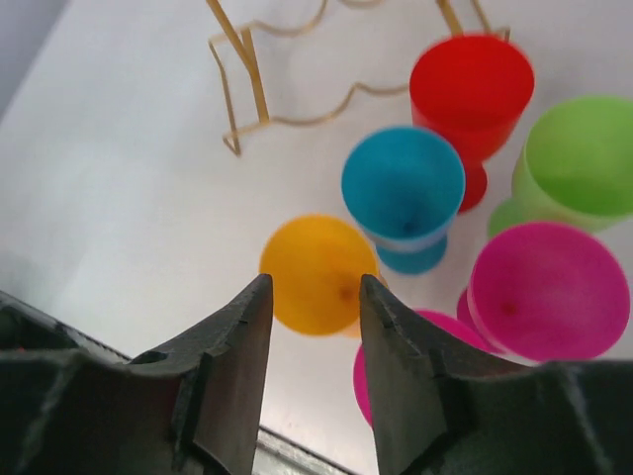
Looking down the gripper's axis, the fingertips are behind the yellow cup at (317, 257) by ten centimetres.
